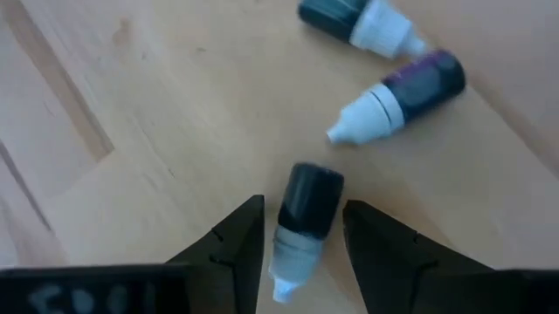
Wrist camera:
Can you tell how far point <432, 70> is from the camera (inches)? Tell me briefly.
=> The camera sees point <432, 70> at a depth of 3.6 inches.
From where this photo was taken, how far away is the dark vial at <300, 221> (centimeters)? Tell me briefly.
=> From the lens, the dark vial at <300, 221> is about 9.4 centimeters away.
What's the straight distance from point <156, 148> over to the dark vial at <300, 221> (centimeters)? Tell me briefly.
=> A string stretched from point <156, 148> to the dark vial at <300, 221> would measure 7.0 centimeters.
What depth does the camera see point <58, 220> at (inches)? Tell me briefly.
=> The camera sees point <58, 220> at a depth of 4.8 inches.
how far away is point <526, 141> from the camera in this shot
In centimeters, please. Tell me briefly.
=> The distance from the camera to point <526, 141> is 10.1 centimeters.
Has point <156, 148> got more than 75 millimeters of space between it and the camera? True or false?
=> True.
